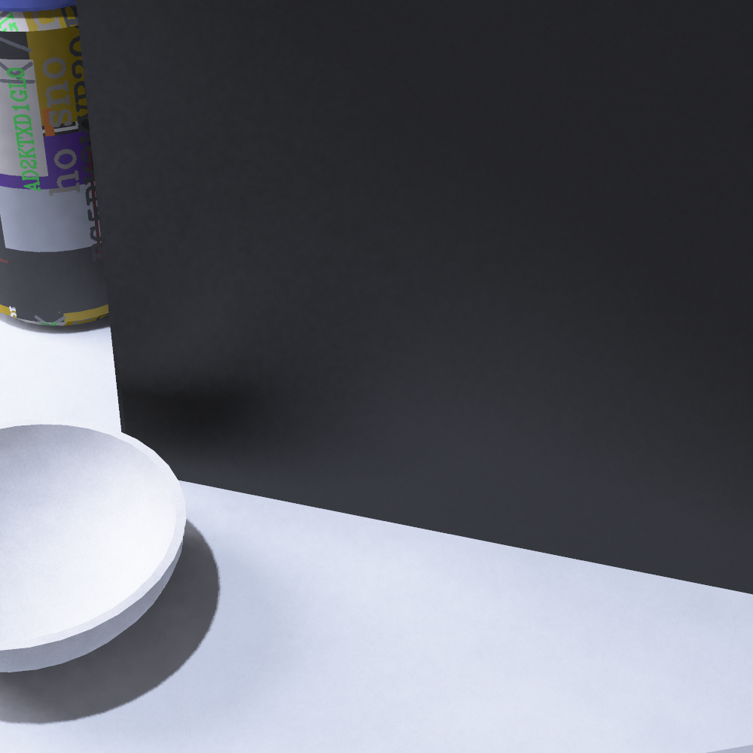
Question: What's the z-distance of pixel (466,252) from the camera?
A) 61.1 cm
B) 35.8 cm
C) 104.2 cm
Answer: B)

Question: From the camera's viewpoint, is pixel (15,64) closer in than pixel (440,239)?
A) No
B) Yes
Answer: A)

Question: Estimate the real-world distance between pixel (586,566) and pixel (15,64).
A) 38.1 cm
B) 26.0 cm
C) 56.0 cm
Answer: B)

